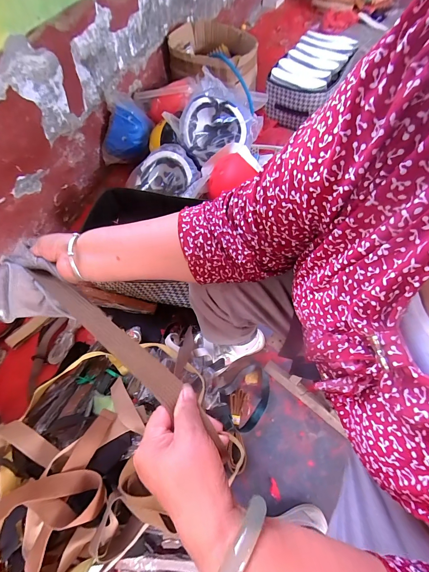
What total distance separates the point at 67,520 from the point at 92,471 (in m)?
0.077

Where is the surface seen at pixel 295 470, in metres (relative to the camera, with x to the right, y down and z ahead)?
(0.202, 0.460, 0.685)

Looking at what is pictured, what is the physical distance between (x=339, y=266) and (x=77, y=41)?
1.122m

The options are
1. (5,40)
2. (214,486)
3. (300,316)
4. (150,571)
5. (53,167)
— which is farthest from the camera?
(53,167)

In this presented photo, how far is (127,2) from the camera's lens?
38.62 inches

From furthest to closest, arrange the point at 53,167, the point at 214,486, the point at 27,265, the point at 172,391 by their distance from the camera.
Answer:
the point at 53,167
the point at 27,265
the point at 172,391
the point at 214,486

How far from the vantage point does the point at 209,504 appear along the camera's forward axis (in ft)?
0.665

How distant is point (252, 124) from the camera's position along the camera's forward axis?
100.9 cm

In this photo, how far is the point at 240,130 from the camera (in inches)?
39.68

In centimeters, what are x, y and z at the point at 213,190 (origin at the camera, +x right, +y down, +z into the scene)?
(-0.2, -34.7, 99.9)

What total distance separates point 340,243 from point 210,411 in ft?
1.820

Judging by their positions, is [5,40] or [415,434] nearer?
[415,434]

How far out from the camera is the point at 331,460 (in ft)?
2.255

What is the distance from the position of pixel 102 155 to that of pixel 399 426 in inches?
49.66

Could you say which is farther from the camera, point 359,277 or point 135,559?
point 135,559

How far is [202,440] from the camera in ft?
0.745

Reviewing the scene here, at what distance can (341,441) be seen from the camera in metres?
0.700

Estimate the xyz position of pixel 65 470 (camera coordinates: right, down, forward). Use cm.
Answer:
(-29.3, 36.2, 53.9)

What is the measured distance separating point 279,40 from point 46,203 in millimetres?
1842

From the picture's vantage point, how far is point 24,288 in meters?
0.373

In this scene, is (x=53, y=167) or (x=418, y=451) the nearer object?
(x=418, y=451)

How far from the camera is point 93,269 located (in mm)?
356

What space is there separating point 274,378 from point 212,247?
0.554 metres
